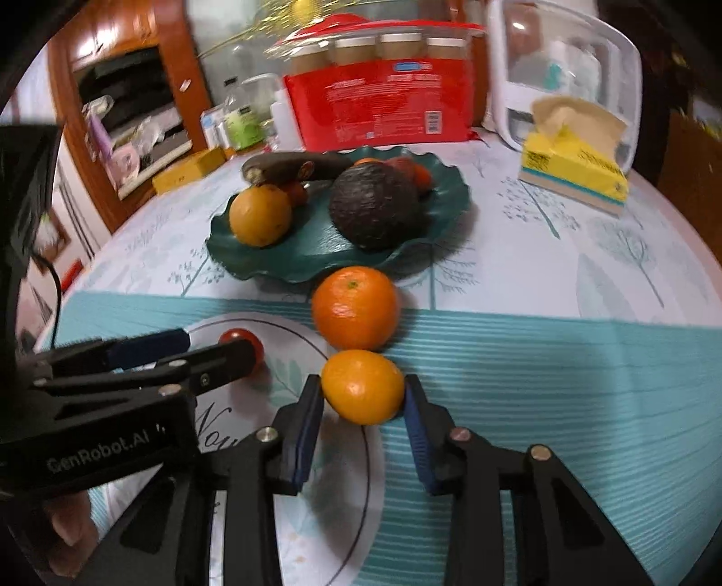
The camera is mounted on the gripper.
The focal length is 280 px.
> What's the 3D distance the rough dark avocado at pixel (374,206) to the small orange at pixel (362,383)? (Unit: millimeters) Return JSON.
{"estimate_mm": 105}
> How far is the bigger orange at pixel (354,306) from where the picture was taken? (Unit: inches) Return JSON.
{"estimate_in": 5.0}
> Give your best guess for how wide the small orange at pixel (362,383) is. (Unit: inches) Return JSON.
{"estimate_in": 1.3}
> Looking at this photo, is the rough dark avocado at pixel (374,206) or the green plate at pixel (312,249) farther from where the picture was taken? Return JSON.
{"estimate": "green plate"}
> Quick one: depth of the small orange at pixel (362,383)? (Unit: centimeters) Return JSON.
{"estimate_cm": 10.4}
